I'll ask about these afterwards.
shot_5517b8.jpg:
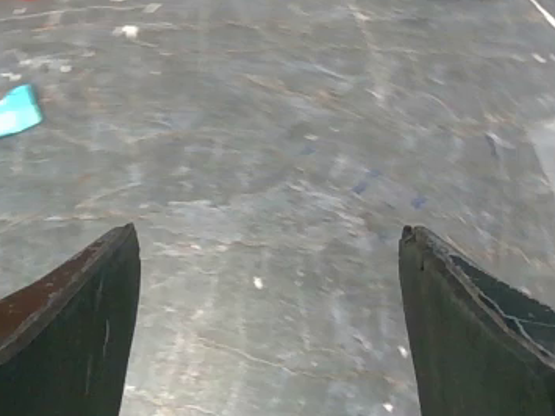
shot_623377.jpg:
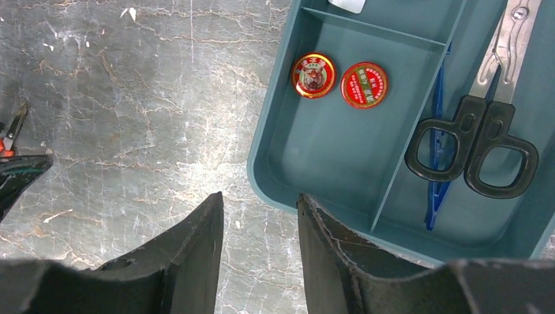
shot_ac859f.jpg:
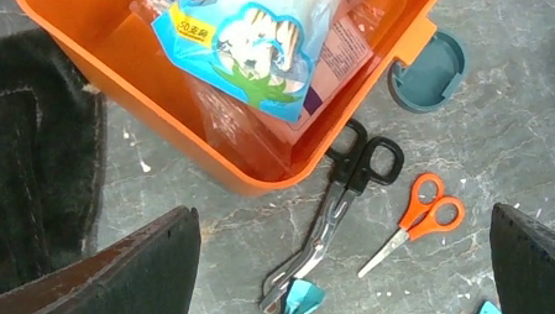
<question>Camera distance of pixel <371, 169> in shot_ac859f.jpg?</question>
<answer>about 0.375 m</answer>
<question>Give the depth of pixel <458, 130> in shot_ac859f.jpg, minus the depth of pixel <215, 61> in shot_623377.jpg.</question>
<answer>0.175 m</answer>
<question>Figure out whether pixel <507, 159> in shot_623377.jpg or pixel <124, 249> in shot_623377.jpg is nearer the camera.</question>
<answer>pixel <507, 159> in shot_623377.jpg</answer>
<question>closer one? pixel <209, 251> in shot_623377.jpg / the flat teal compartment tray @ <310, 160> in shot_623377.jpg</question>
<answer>pixel <209, 251> in shot_623377.jpg</answer>
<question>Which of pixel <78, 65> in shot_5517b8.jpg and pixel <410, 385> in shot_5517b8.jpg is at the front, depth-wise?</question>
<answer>pixel <410, 385> in shot_5517b8.jpg</answer>
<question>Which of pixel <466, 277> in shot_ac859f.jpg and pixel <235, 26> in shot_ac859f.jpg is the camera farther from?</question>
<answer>pixel <466, 277> in shot_ac859f.jpg</answer>
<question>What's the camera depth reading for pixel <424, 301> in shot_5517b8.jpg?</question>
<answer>about 0.126 m</answer>
